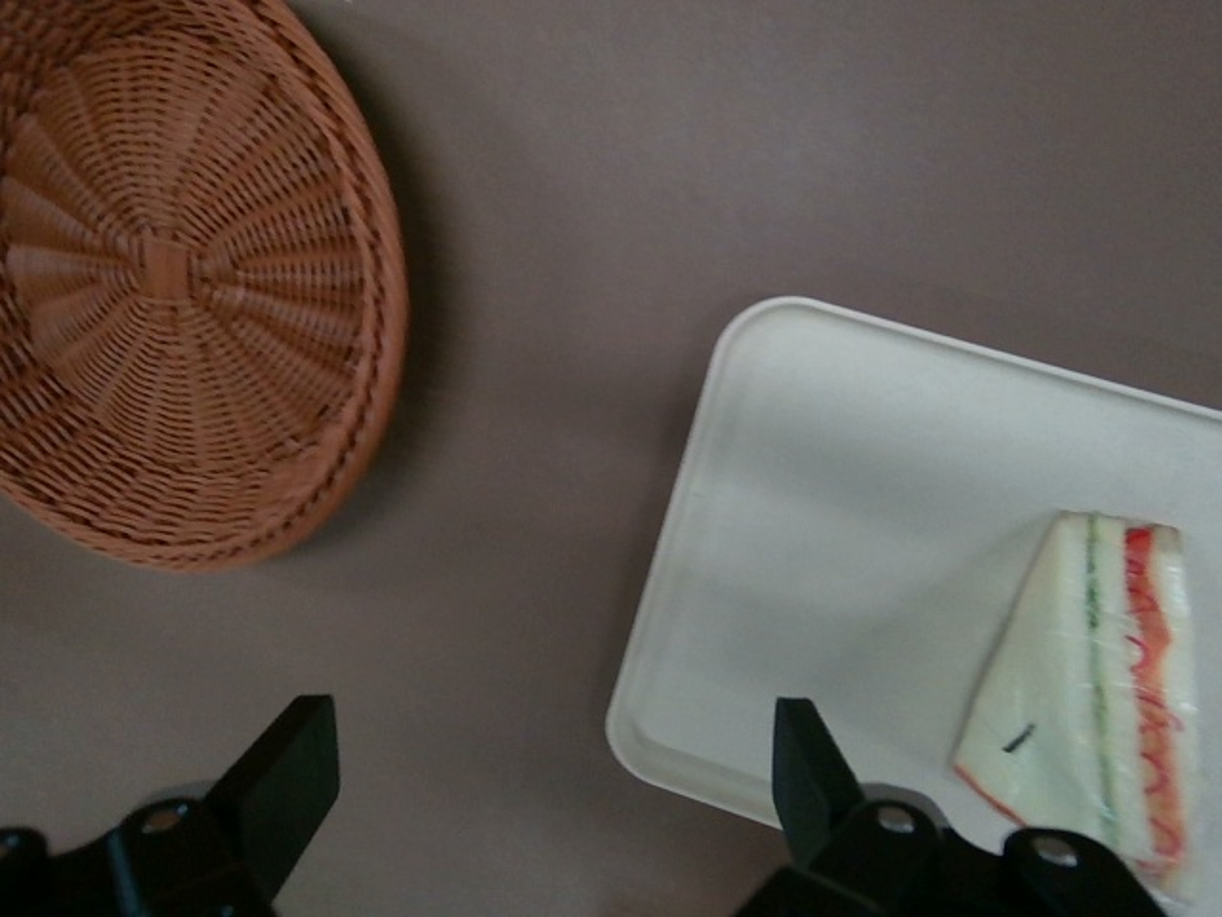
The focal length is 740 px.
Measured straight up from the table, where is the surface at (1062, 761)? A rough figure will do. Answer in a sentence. Relative to the table, the height of the surface at (1062, 761) is 6 cm.
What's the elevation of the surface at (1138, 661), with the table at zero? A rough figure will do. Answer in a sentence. The surface at (1138, 661) is 5 cm above the table.
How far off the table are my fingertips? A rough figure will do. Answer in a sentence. The fingertips are 21 cm off the table.
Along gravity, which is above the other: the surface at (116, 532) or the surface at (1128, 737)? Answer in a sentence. The one that's higher is the surface at (1128, 737).
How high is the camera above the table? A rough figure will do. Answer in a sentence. The lens's height over the table is 35 cm.
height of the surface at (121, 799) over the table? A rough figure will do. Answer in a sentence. Measured up from the table, the surface at (121, 799) is at 0 cm.
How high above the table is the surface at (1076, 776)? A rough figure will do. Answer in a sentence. Relative to the table, the height of the surface at (1076, 776) is 7 cm.
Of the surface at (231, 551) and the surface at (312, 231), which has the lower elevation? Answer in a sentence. Of the surface at (231, 551) and the surface at (312, 231), the surface at (312, 231) is lower.
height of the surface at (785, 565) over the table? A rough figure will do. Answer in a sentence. The surface at (785, 565) is 0 cm above the table.
